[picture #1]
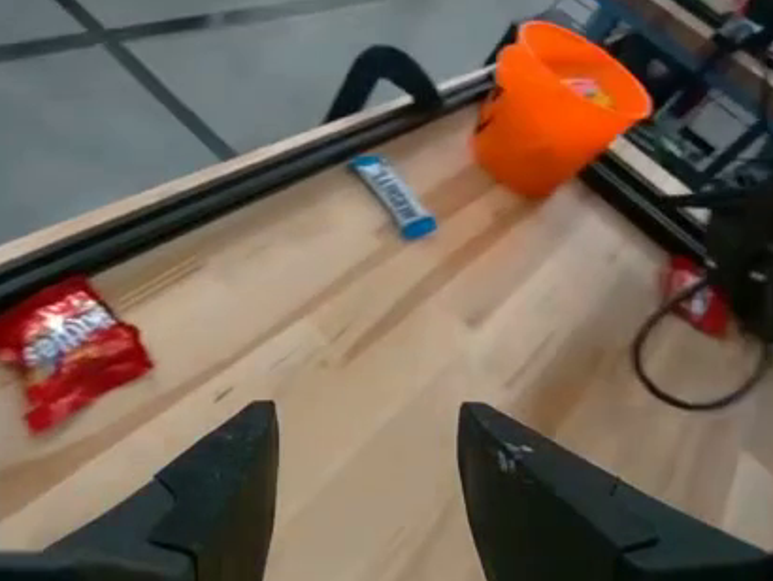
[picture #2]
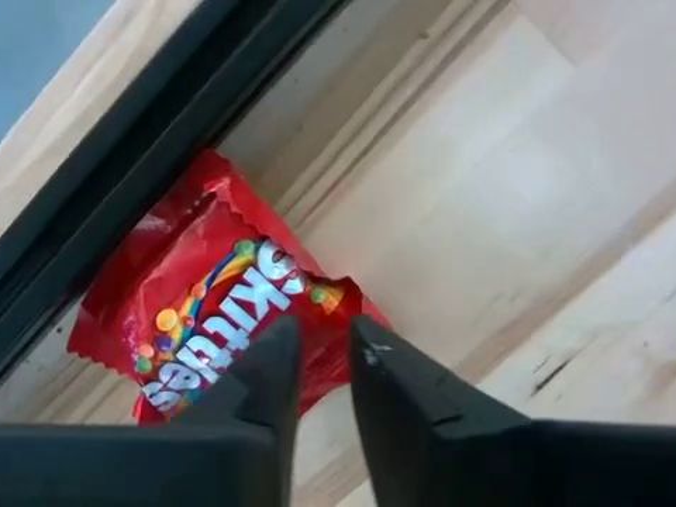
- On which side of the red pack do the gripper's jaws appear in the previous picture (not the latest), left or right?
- right
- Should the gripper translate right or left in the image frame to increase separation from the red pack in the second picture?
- right
